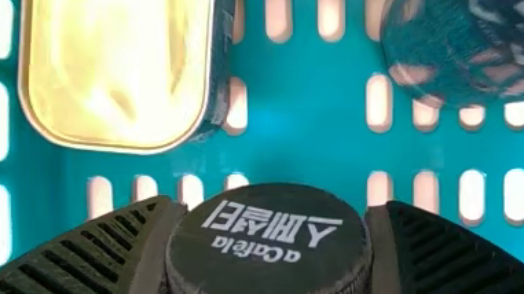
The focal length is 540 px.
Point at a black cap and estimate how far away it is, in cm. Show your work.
Location: (267, 263)
Edge pixels: (169, 281), (369, 281)
Apparent span = 369 - 169 = 200 px
Actual span ~ 3.7 cm
Depth = focal length * actual span / apparent span = 540 * 3.7 / 200 = 10.0 cm
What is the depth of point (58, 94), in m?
0.161
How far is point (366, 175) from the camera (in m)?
0.211
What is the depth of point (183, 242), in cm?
10.6
